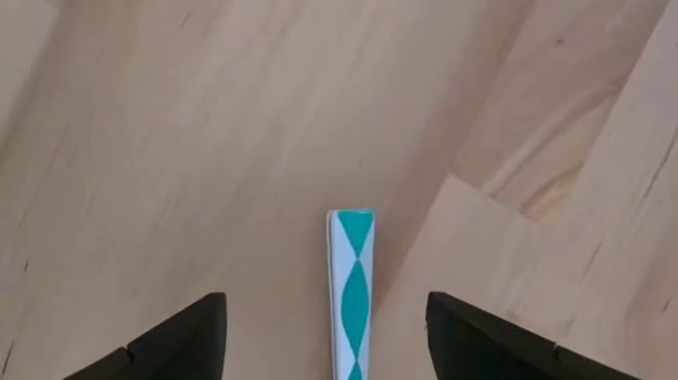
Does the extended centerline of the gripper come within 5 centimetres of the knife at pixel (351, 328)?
Yes

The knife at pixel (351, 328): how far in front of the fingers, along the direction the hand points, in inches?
1.2 inches

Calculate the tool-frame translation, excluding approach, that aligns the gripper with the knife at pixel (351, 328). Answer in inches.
Right 0.4 inches; down 0.9 inches

